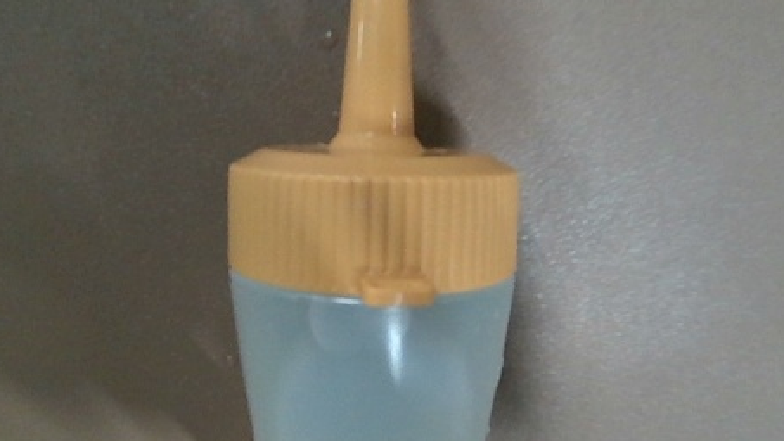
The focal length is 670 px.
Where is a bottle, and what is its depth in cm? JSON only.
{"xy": [374, 242], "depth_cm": 11.3}
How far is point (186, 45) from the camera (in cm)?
14.8
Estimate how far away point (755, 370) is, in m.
0.166
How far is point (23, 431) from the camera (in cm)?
16.9
